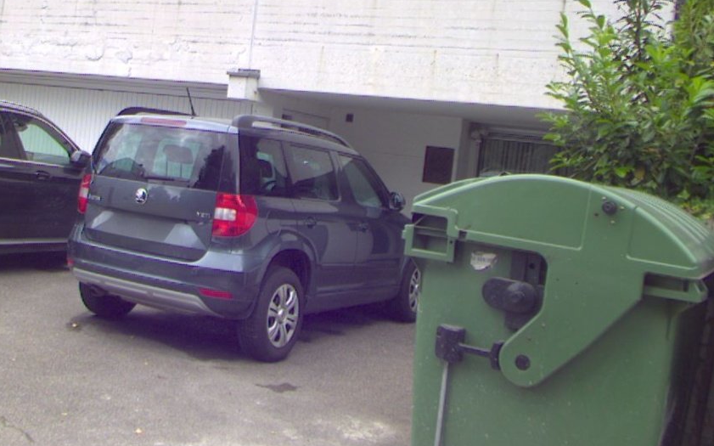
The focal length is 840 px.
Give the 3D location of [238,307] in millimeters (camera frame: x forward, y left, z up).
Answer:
(5610, 807, -551)

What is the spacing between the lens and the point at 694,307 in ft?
9.93

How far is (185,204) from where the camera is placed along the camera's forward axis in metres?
5.62

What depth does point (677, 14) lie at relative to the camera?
4789mm

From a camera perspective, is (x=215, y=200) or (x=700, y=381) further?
(x=215, y=200)

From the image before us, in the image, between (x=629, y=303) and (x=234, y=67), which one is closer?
(x=629, y=303)

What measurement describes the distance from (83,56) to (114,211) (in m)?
5.57

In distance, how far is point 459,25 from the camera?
29.3 ft

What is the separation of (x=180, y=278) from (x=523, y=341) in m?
2.94

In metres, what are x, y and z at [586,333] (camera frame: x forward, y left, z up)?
(3.10, -0.77, -0.36)

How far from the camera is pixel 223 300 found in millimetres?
5576

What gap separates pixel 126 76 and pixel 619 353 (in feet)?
28.2

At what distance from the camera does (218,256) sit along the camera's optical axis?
5549 millimetres

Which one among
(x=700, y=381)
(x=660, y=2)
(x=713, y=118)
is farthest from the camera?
(x=660, y=2)

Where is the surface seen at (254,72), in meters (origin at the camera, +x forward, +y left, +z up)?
(9.78, 1.23, 1.71)

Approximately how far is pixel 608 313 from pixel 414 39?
6.38 metres

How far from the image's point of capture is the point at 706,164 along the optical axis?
4.66 m

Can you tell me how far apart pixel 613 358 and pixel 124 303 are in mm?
4491

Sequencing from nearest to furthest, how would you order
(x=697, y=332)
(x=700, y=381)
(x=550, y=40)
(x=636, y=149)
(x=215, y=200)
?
(x=697, y=332) → (x=700, y=381) → (x=636, y=149) → (x=215, y=200) → (x=550, y=40)

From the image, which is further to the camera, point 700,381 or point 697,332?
point 700,381

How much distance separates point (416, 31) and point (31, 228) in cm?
447

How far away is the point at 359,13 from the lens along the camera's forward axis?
9305mm

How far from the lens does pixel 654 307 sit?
313 centimetres
